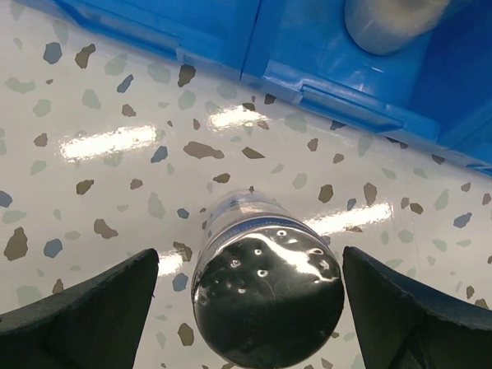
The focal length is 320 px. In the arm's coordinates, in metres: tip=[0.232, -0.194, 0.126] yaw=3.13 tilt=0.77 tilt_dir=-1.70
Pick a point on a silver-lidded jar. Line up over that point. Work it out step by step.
Silver-lidded jar: pixel (267, 287)
Where the gripper would land: (250, 253)
Error right in the image ≈ 0.003 m
Error up in the image ≈ -0.005 m
Image right, in the arm's axes = (cos(yaw), sin(yaw)) = (cos(3.13), sin(3.13)) = (-1.000, 0.012)
Image up, in the arm's axes = (-sin(yaw), cos(yaw)) = (-0.012, -1.000)
Move = error right × image right + error up × image up = 0.003 × (-1.000, 0.012) + (-0.005) × (-0.012, -1.000) = (-0.003, 0.005) m
Target = tip + move = (0.232, -0.194) + (-0.003, 0.005) = (0.229, -0.189) m
Length of the move = √((-0.003)² + 0.005²) = 0.006 m
Lined up already (within 0.02 m)? 0.006 < 0.02, so yes
